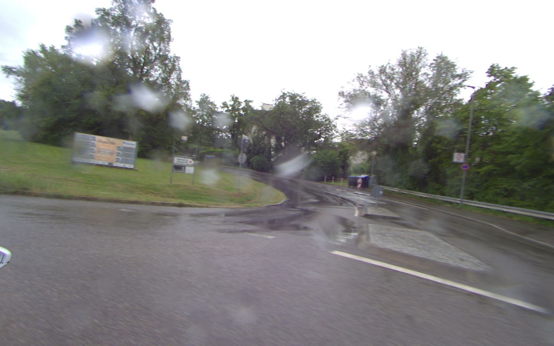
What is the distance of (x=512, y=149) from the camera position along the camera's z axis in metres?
17.4

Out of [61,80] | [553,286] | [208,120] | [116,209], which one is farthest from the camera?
[208,120]

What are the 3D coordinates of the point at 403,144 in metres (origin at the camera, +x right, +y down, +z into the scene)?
(12.96, -3.60, 29.54)

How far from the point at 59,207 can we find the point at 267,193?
13603 millimetres

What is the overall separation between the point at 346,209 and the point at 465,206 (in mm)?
10175

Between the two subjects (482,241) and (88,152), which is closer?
(482,241)

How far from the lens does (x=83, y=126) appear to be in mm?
42836

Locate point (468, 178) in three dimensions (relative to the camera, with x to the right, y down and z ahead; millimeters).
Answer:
(14653, -196, 21888)

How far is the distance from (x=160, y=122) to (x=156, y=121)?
893 mm

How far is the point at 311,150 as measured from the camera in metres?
58.6

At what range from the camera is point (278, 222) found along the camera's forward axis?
898 centimetres

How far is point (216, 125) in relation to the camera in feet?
226

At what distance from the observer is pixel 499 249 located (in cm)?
823

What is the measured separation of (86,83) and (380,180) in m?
47.1

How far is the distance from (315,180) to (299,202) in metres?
23.0

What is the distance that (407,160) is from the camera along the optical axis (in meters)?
27.6

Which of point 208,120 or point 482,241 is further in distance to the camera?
point 208,120

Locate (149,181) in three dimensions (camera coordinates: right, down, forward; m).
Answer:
(-6.62, 0.04, 14.58)

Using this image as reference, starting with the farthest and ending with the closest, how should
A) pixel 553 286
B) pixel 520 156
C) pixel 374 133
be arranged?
pixel 374 133, pixel 520 156, pixel 553 286

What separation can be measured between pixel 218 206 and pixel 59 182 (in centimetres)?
619

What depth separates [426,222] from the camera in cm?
1276

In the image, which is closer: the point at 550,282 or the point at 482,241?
the point at 550,282

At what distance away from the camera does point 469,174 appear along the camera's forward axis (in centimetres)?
2300
